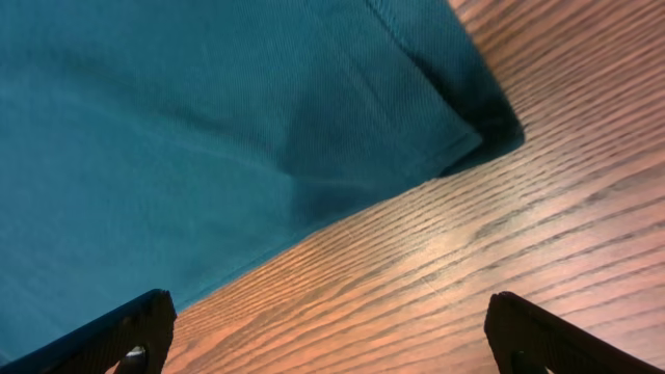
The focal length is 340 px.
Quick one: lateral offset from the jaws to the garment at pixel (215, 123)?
left: 55 mm
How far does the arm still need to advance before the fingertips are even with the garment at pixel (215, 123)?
about 87 mm
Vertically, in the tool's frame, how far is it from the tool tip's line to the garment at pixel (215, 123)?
up: 31 mm
